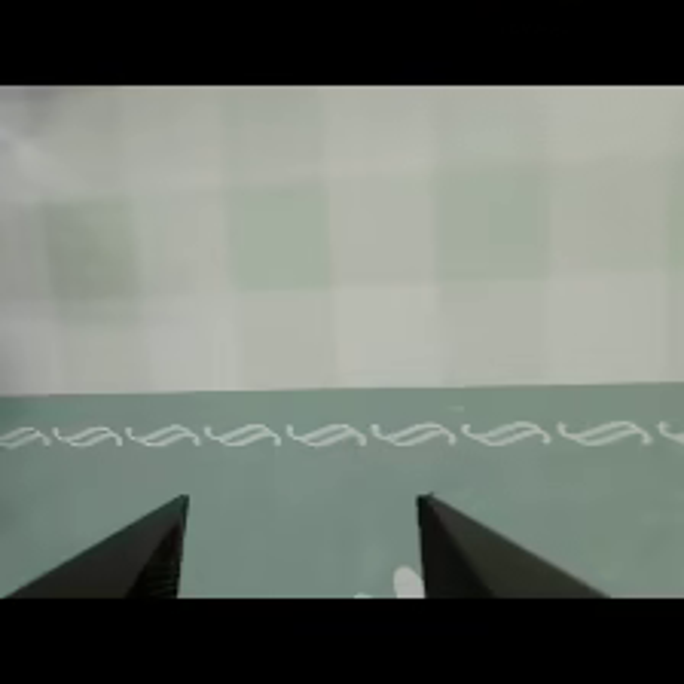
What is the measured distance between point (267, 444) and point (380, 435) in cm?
4.6

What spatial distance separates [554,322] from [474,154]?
2.64 inches

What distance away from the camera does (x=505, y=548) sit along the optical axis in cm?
15.6

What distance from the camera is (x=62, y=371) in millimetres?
298

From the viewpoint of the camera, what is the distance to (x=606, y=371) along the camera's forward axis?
0.25 meters

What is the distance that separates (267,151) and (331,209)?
33 millimetres

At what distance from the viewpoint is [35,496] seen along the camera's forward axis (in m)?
0.31

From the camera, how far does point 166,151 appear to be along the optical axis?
0.901 ft

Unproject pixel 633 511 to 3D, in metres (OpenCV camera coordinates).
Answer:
(0.124, 0.048, 0.258)

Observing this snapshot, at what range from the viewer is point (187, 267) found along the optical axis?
27.9 cm

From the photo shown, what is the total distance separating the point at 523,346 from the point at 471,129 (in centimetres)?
8.0

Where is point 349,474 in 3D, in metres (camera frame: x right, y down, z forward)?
(0.021, 0.037, 0.279)

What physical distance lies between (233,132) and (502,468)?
0.16 metres

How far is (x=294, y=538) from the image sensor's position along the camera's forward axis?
289 millimetres

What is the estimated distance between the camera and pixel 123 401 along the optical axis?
29.4 centimetres

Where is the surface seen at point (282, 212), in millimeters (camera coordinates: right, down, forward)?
(-5, -65, 269)

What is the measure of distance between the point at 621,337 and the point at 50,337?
0.738 ft

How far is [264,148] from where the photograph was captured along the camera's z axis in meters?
0.27
